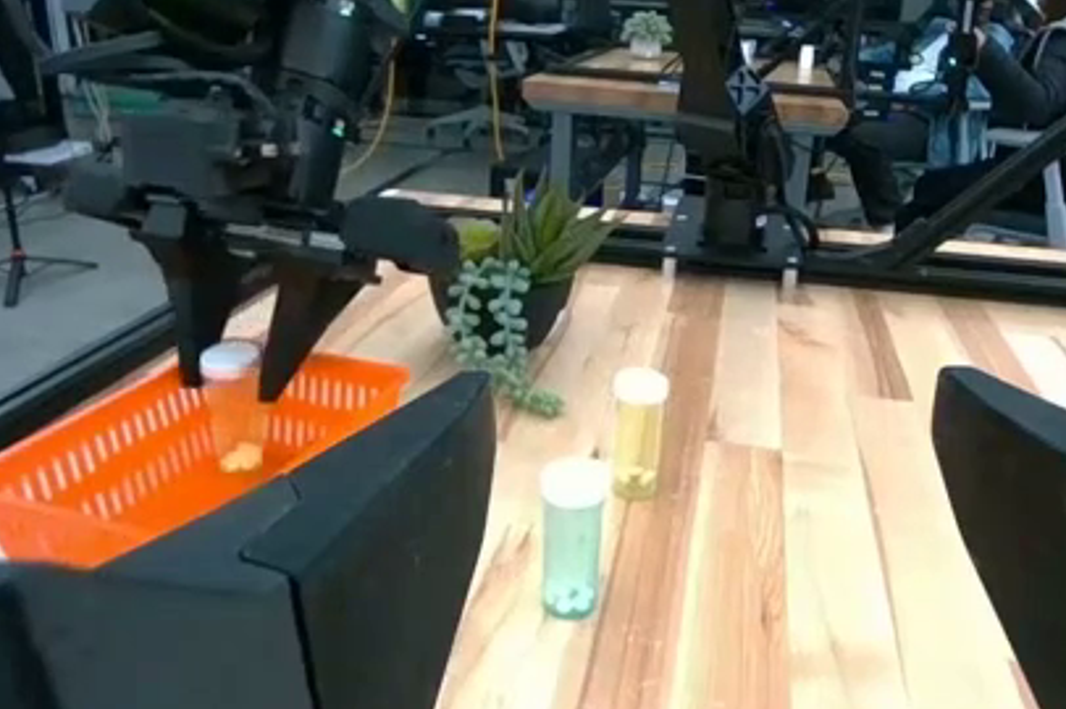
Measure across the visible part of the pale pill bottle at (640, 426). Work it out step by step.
True size ~ 6.9 cm
Edge pixels: (640, 368), (640, 497)
Size in the image = 497 - 368 = 129 px
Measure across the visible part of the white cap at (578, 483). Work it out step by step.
True size ~ 2.6 cm
Edge pixels: (542, 483), (607, 483)
Size in the image = 607 - 542 = 65 px
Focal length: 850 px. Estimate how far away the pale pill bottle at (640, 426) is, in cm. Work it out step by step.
Depth = focal length * true size / size in the image = 850 * 6.9 / 129 = 45.5 cm
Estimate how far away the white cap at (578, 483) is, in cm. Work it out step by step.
Depth = focal length * true size / size in the image = 850 * 2.6 / 65 = 34.0 cm
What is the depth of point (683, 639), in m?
0.340
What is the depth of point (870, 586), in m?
0.378
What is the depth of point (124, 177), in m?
0.380
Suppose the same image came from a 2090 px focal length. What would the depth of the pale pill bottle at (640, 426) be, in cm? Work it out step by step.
Depth = focal length * true size / size in the image = 2090 * 6.9 / 129 = 111.8 cm
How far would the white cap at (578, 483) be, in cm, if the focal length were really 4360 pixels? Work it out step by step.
Depth = focal length * true size / size in the image = 4360 * 2.6 / 65 = 174.4 cm
